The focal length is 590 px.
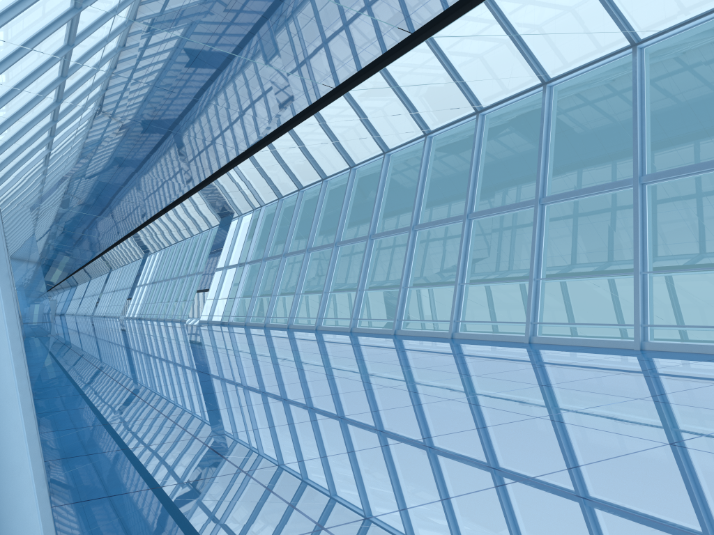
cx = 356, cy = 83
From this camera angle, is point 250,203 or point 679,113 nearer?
point 250,203

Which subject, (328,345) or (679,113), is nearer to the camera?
(328,345)

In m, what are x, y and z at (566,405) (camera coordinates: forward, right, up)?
(4.29, 1.52, -2.34)

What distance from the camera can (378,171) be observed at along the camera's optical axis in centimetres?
4350

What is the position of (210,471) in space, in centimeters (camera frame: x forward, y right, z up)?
(304, -75, -199)

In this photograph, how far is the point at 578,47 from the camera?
890 centimetres

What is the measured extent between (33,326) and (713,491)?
22.4m

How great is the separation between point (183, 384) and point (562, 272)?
4773cm

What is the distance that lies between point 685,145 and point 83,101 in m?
58.8

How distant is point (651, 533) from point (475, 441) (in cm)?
148

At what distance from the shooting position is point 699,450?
9.83 ft

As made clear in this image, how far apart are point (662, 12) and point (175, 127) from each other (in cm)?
812

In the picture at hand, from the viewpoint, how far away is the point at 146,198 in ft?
55.5

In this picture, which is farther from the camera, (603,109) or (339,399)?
(603,109)

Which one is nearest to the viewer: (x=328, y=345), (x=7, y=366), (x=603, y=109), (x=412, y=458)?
(x=7, y=366)

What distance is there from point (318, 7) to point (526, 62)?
13.5 ft

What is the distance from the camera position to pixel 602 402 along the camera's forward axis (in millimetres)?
4327

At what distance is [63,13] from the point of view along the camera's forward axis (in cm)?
726

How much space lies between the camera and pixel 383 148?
15.1 m

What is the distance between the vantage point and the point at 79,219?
22.0 meters

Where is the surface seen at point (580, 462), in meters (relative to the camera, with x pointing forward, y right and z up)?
(2.88, 1.09, -1.85)

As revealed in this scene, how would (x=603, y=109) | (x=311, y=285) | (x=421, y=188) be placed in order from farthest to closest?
(x=603, y=109) → (x=311, y=285) → (x=421, y=188)

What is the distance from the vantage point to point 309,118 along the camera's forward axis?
9.65 m
